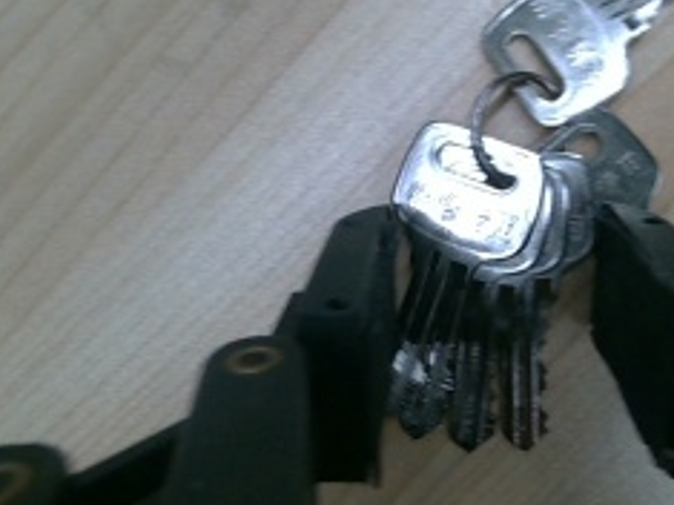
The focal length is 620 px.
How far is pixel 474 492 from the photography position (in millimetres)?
110

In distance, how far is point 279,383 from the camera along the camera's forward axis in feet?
0.220

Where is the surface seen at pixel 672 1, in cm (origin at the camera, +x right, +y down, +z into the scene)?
(5.8, -4.4, 9.9)

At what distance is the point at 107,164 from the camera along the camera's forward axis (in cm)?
12.0

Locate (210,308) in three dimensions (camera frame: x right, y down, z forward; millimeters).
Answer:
(-22, 10, 118)

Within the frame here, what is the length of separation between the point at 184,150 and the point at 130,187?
0.040ft

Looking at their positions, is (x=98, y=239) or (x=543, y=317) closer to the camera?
(x=543, y=317)

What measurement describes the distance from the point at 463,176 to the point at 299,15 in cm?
4.1

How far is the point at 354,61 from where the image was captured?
110mm

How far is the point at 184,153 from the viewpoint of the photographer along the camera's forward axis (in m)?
0.117

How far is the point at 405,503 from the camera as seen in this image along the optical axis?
4.44 inches

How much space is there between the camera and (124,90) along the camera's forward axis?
0.389 feet

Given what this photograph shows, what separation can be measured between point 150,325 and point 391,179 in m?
0.051

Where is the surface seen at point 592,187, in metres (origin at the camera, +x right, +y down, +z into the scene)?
(0.041, -0.010, 0.095)

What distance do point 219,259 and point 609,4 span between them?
0.082 m

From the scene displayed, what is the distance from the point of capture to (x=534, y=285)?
8.8cm

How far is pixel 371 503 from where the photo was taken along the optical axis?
0.114 m

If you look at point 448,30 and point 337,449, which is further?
point 448,30

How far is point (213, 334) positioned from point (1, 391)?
0.135 ft

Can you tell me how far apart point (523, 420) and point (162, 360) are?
65mm

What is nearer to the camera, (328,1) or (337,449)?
(337,449)
